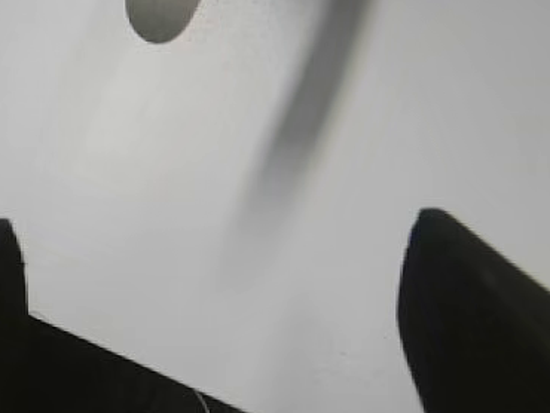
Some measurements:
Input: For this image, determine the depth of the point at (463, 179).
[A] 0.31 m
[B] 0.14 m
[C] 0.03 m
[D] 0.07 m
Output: [A] 0.31 m
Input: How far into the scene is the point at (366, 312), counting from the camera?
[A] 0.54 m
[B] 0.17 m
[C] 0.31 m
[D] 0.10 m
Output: [C] 0.31 m
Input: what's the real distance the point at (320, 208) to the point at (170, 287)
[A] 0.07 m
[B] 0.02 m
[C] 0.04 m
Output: [A] 0.07 m
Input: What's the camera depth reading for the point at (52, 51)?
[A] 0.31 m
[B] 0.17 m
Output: [A] 0.31 m
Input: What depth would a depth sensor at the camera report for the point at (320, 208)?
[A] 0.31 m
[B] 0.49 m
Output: [A] 0.31 m
